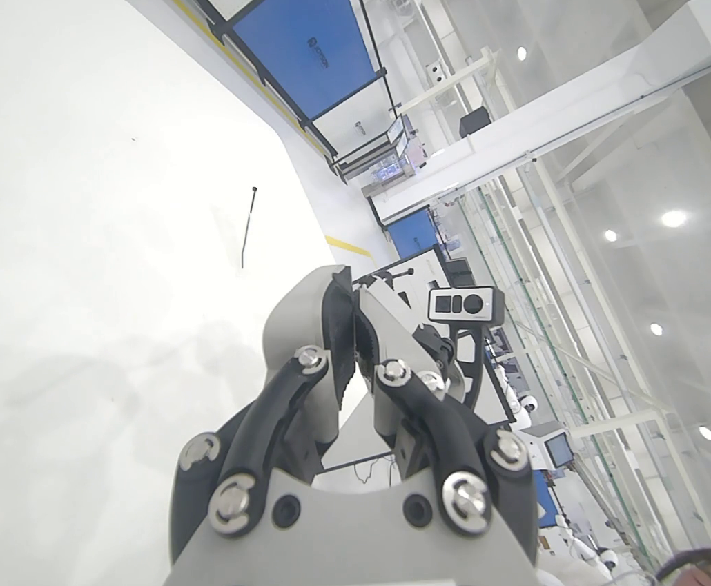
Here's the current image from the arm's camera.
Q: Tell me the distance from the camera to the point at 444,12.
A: 374 centimeters
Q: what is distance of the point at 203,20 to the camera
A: 152 centimeters
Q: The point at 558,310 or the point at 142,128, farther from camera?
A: The point at 558,310
